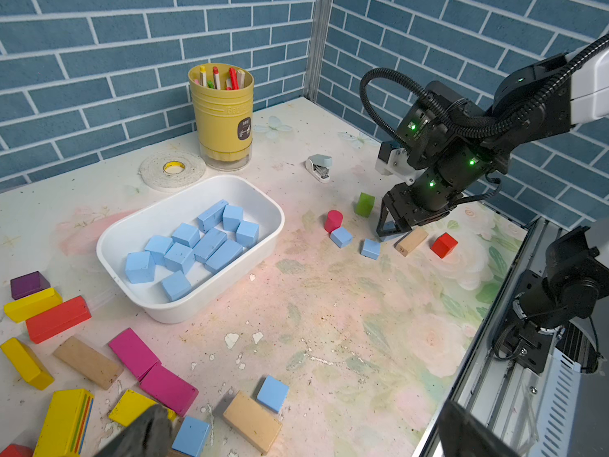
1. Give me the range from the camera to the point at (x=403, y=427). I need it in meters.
That's 0.324 meters.
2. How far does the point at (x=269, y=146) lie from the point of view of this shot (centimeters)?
Estimated at 67.7 centimeters.
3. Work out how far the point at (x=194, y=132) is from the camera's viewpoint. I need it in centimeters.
65.8 centimeters.
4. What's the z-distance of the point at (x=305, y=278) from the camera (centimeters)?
Looks like 44.1 centimeters.
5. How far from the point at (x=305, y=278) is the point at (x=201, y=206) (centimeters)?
Approximately 21.1 centimeters.
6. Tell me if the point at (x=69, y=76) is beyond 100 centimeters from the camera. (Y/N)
N
